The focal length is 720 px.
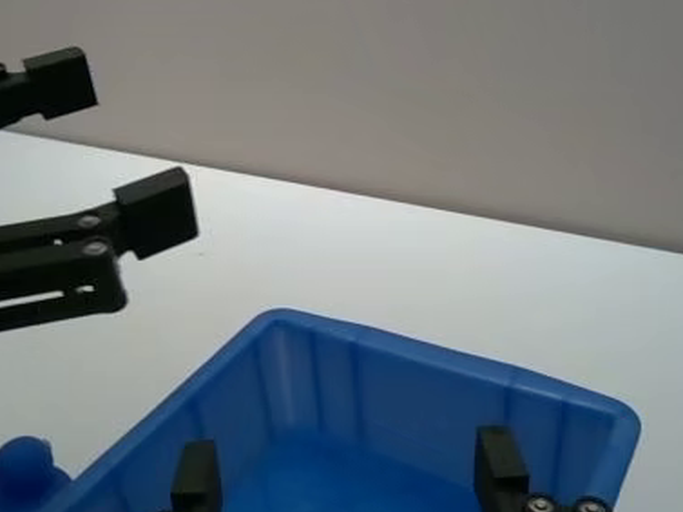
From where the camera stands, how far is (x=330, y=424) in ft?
1.192

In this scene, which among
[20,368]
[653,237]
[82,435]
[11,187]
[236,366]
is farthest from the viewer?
[11,187]

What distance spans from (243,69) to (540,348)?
0.361 m

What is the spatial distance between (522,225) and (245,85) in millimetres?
271

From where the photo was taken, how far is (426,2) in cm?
52.1

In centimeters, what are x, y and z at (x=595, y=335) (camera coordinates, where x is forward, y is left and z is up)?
(43.6, -15.4, -4.9)

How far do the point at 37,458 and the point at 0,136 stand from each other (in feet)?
1.855

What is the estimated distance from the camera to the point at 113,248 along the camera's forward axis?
0.573 ft

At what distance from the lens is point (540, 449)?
303mm

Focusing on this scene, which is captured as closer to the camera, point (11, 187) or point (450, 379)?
point (450, 379)

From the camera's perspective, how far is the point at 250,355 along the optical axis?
33.9 centimetres

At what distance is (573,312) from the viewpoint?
457 millimetres

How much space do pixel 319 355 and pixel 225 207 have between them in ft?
0.994

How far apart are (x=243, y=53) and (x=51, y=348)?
0.302m

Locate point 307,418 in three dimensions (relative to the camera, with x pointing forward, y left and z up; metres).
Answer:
(0.370, 0.018, -0.085)

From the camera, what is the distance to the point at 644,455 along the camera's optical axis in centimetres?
35.3

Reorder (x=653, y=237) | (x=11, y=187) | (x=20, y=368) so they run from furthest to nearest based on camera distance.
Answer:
(x=11, y=187) → (x=653, y=237) → (x=20, y=368)

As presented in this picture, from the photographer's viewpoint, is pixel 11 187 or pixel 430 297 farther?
pixel 11 187

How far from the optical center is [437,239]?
1.798ft

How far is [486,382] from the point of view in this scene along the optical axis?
300 mm

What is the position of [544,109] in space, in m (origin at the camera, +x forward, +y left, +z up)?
(0.516, -0.145, 0.105)

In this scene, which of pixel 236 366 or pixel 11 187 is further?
pixel 11 187

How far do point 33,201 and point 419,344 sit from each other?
0.478 meters
